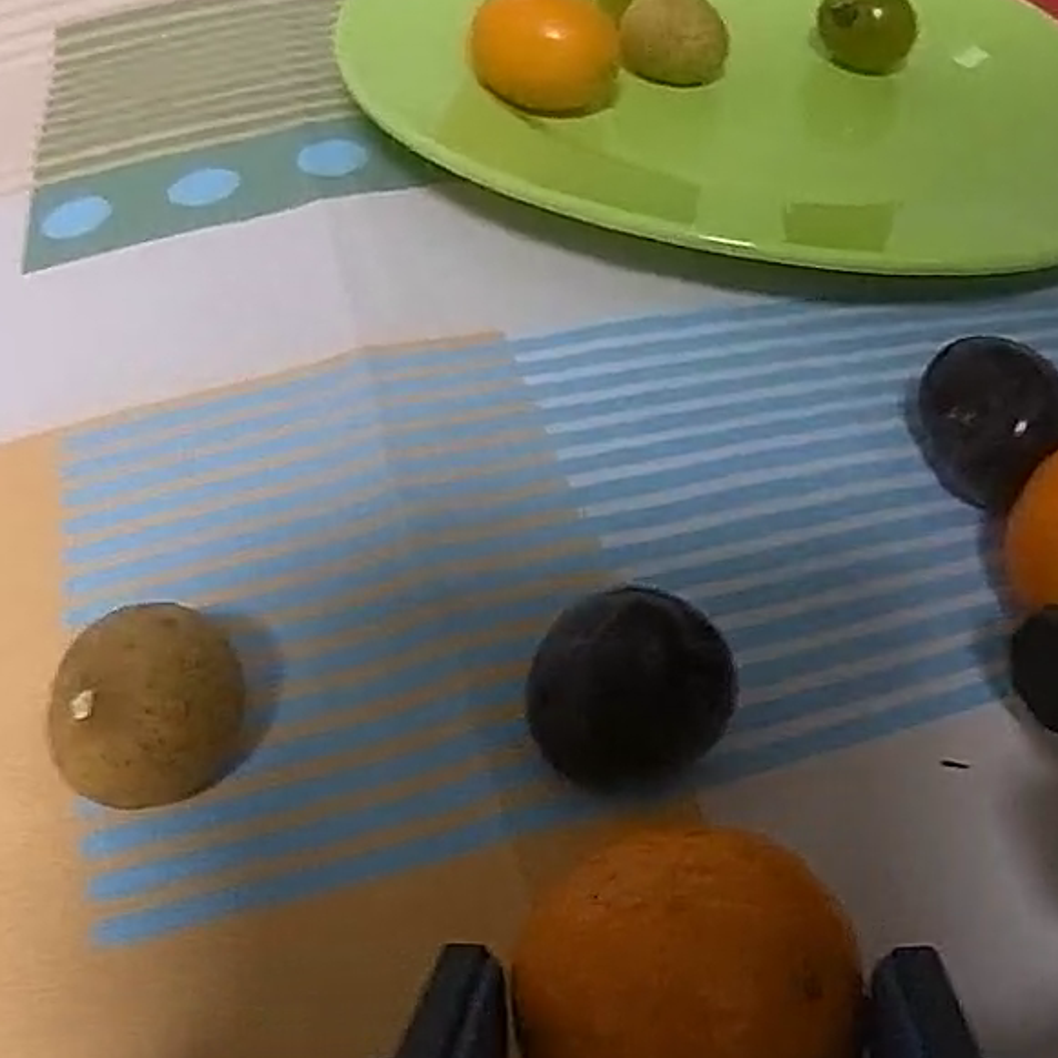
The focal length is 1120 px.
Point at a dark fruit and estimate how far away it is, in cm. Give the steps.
Location: (632, 683)
Edge pixels: (525, 697), (735, 674)
Span in pixels = √((735 - 525)² + (697 - 674)²) = 211 px
Actual span ≈ 2.7 cm
Depth = focal length · actual span / span in pixels = 1120 · 2.7 / 211 = 14.3 cm
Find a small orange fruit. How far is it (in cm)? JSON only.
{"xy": [683, 980], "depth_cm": 10.4}
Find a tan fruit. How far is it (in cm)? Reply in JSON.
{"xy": [148, 692], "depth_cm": 12.7}
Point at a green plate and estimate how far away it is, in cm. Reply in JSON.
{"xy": [1007, 150], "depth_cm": 25.3}
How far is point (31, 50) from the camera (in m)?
0.248
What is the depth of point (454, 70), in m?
0.231
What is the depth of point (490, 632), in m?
0.164
